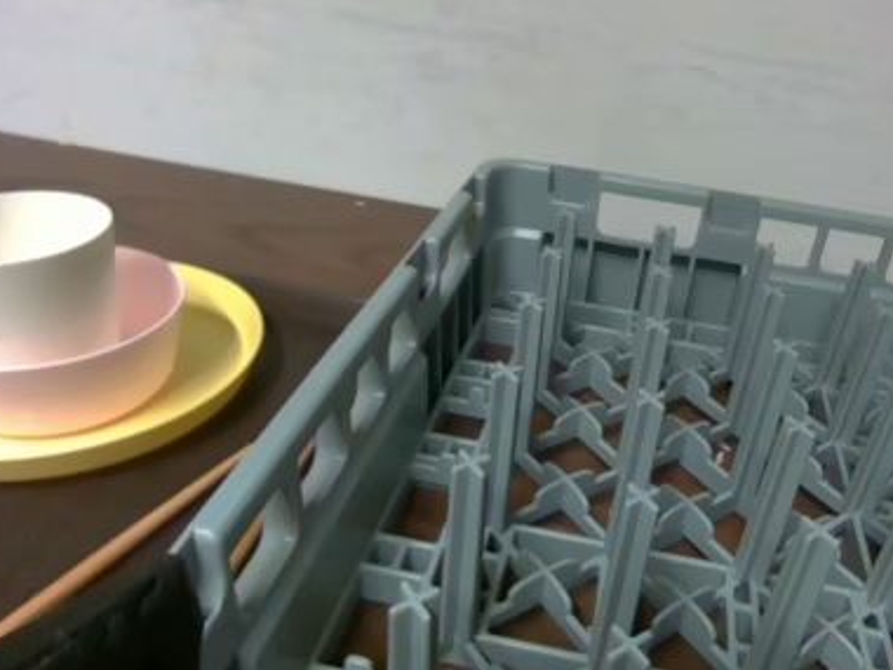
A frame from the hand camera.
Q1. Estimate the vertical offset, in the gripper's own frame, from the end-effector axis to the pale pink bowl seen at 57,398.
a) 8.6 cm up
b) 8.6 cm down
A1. b)

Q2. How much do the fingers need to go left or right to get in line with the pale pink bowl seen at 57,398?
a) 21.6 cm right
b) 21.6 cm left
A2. b)

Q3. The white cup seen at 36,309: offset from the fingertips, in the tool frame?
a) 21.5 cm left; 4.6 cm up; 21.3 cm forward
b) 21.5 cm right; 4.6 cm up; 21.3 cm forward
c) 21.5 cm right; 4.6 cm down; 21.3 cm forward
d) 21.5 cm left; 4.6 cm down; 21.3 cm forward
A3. d)

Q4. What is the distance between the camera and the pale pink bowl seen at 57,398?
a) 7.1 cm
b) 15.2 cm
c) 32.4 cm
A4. c)

